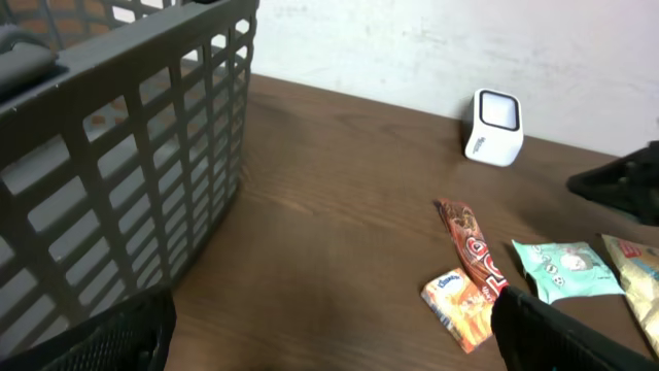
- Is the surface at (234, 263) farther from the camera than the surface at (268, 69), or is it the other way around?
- the surface at (268, 69)
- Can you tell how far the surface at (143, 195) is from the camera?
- 20 cm
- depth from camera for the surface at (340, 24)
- 60 cm
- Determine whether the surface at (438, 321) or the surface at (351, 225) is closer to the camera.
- the surface at (438, 321)
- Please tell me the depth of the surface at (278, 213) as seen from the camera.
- 43 cm
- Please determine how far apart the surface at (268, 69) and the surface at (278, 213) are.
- 38 cm
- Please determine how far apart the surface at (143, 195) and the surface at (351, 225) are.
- 28 cm
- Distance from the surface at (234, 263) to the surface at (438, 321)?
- 23 cm
